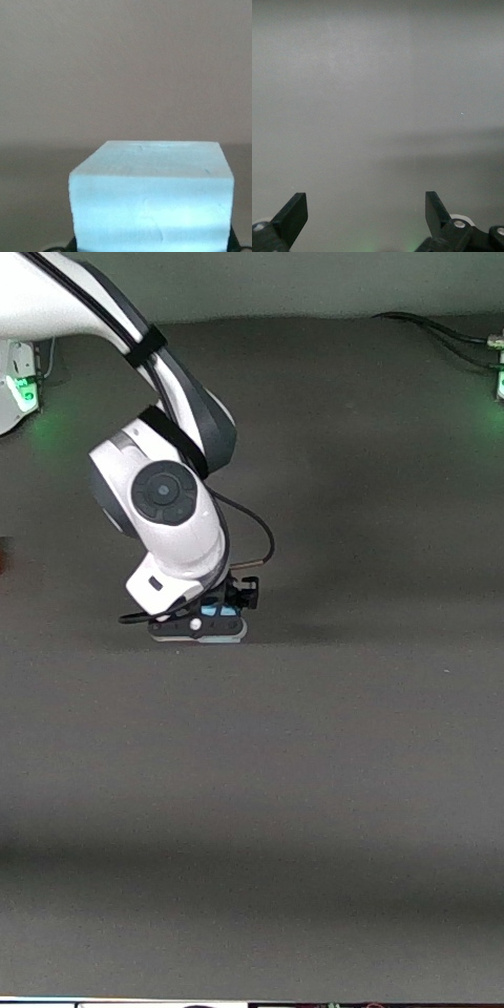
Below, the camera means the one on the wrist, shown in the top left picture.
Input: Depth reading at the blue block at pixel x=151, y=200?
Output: 0.101 m
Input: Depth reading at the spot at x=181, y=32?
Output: 0.244 m
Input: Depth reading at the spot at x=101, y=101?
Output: 0.269 m
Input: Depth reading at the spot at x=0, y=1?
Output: 0.270 m
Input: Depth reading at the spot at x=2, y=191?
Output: 0.305 m
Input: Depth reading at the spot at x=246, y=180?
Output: 0.255 m
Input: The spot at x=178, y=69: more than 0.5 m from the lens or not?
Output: no
